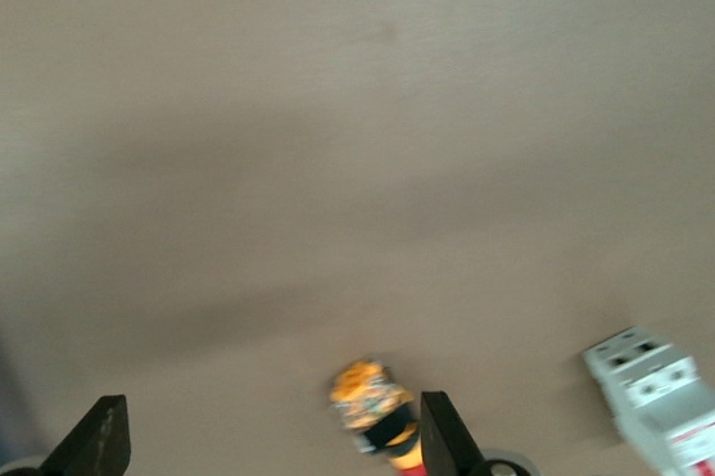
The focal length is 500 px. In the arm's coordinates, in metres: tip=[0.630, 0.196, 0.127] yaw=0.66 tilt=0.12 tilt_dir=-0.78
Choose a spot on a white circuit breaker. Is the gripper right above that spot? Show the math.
White circuit breaker: pixel (657, 407)
Spot straight below the gripper: (282, 270)
Offset right in the picture ≈ 0.207 m
Offset up in the picture ≈ -0.069 m
Picture right, in the arm's axes = (cos(yaw), sin(yaw)) = (cos(0.66), sin(0.66)) = (0.790, 0.613)
Picture up, in the arm's axes = (-sin(yaw), cos(yaw)) = (-0.613, 0.790)
Move = offset right × picture right + offset up × picture up = 0.207 × (0.790, 0.613) + (-0.069) × (-0.613, 0.790) = (0.206, 0.072) m
Goal = tip + move = (0.630, 0.196) + (0.206, 0.072) = (0.836, 0.268) m
Length of the move = √(0.206² + 0.072²) = 0.218 m
Lined up (within 0.02 m)? 0.218 ≥ 0.02, so no
